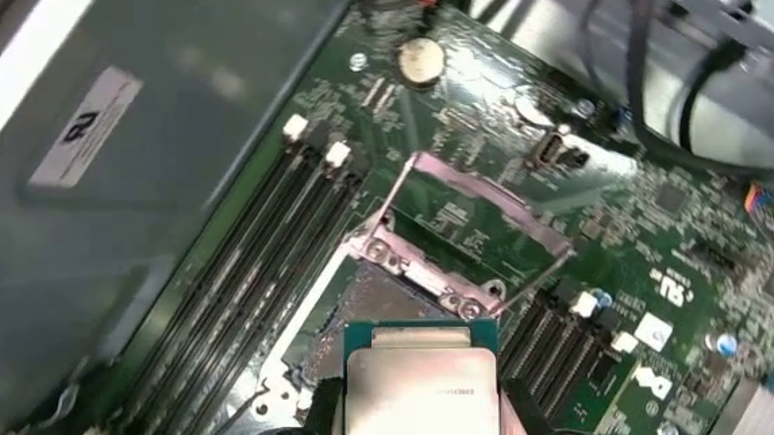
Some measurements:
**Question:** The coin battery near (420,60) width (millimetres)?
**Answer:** 20 mm

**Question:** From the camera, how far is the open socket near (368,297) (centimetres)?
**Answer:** 22.4 cm

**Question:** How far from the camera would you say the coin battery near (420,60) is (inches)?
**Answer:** 9.1 in

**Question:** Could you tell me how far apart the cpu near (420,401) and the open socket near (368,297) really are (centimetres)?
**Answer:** 7.9 cm

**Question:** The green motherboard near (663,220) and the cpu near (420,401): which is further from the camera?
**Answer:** the green motherboard

